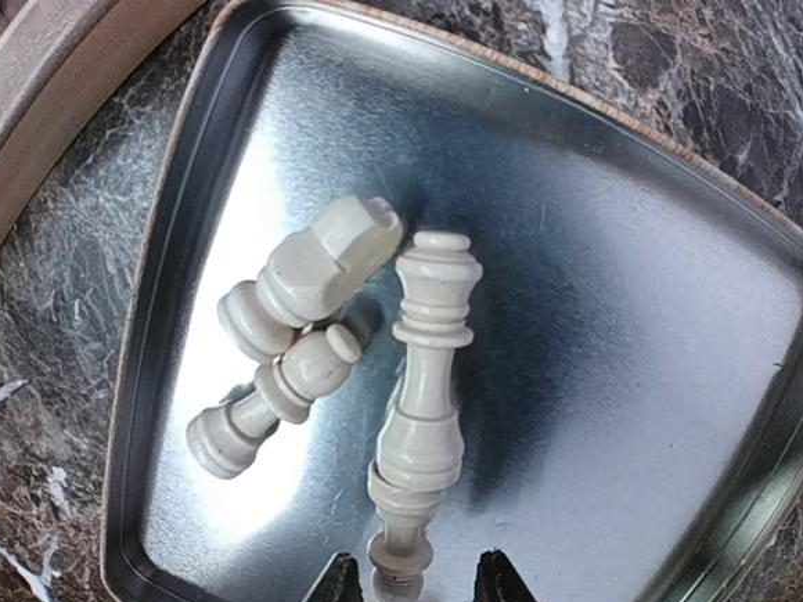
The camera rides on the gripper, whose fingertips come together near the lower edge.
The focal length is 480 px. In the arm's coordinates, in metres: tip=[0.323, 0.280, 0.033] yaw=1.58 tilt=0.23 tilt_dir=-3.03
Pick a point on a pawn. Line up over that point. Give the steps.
Pawn: at (227, 435)
Going straight down, the gripper lands at: (418, 564)
Error right in the image ≈ -0.040 m
Error up in the image ≈ 0.031 m
Image right, in the arm's axes = (cos(yaw), sin(yaw)) = (cos(1.58), sin(1.58)) = (-0.009, 1.000)
Image up, in the arm's axes = (-sin(yaw), cos(yaw)) = (-1.000, -0.009)
Move = error right * image right + error up * image up = -0.040 * (-0.009, 1.000) + 0.031 * (-1.000, -0.009) = (-0.031, -0.040) m
New position = tip + move = (0.323, 0.280) + (-0.031, -0.040) = (0.292, 0.240) m
Distance to move = sqrt((-0.031)^2 + (-0.040)^2) = 0.051 m
Lined up to begin with (within 0.02 m)? 0.051 >= 0.02, so no
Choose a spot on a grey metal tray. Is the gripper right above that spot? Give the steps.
Grey metal tray: at (658, 372)
Going straight down, the gripper lands at: (418, 564)
Error right in the image ≈ 0.055 m
Error up in the image ≈ 0.040 m
Image right, in the arm's axes = (cos(yaw), sin(yaw)) = (cos(1.58), sin(1.58)) = (-0.009, 1.000)
Image up, in the arm's axes = (-sin(yaw), cos(yaw)) = (-1.000, -0.009)
Move = error right * image right + error up * image up = 0.055 * (-0.009, 1.000) + 0.040 * (-1.000, -0.009) = (-0.040, 0.055) m
New position = tip + move = (0.323, 0.280) + (-0.040, 0.055) = (0.283, 0.335) m
Distance to move = sqrt((-0.040)^2 + 0.055^2) = 0.068 m
Lined up (within 0.02 m)? 0.068 >= 0.02, so no
